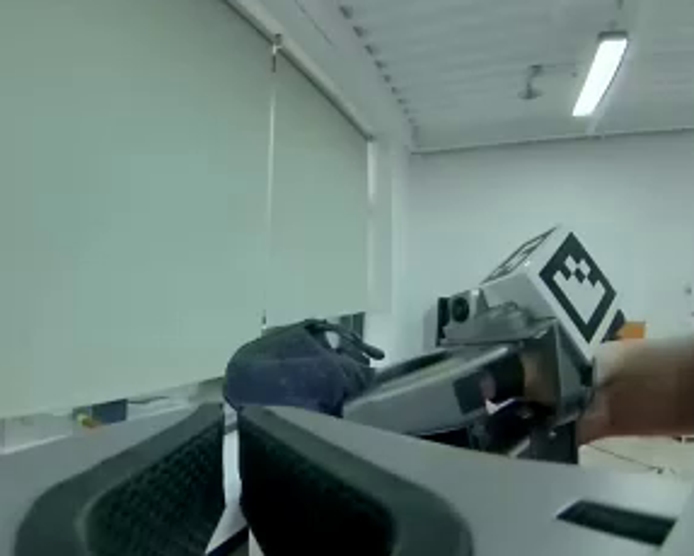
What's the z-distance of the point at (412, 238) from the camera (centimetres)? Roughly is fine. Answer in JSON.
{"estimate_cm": 408}
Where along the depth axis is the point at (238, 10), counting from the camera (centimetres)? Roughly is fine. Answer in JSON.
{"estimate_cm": 159}
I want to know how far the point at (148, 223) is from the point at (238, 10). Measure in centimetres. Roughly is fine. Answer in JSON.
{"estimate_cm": 136}
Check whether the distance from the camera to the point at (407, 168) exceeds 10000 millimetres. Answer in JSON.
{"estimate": false}
